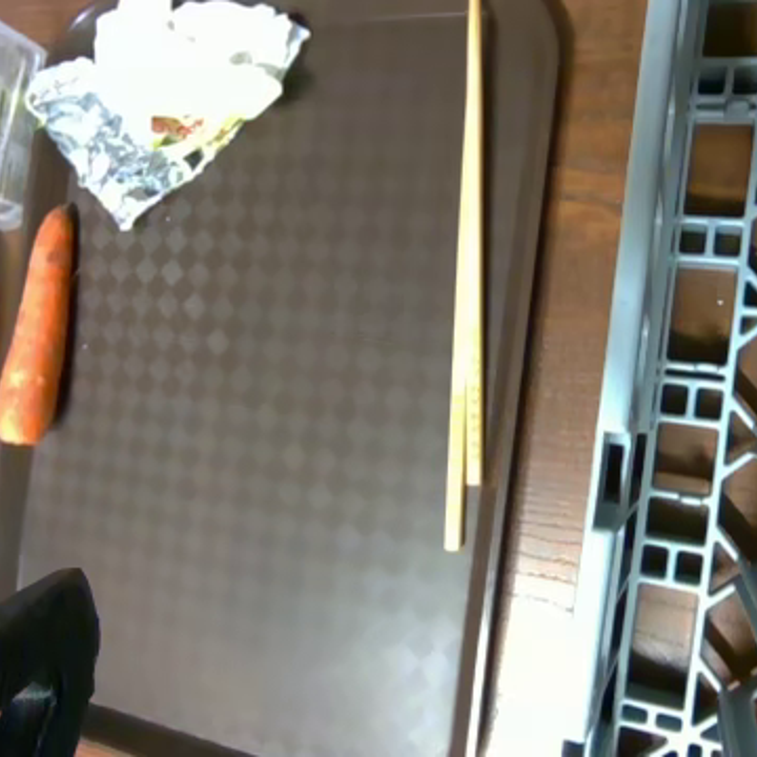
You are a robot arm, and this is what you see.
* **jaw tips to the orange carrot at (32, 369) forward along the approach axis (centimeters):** 26
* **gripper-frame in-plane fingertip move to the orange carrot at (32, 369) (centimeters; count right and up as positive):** -23, -8
